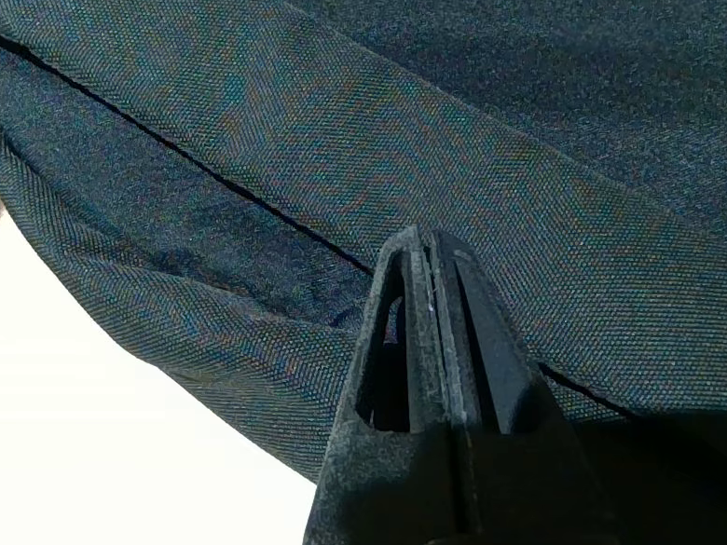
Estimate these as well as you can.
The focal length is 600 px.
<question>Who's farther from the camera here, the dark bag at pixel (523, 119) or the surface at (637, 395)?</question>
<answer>the dark bag at pixel (523, 119)</answer>
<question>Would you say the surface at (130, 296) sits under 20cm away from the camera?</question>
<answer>yes</answer>
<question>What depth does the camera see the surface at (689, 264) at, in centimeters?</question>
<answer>10.3cm</answer>
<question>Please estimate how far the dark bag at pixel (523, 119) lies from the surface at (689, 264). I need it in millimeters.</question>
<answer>44mm</answer>
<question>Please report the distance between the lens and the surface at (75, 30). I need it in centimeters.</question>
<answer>13.3cm</answer>
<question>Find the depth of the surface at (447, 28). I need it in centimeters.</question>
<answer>13.3cm</answer>
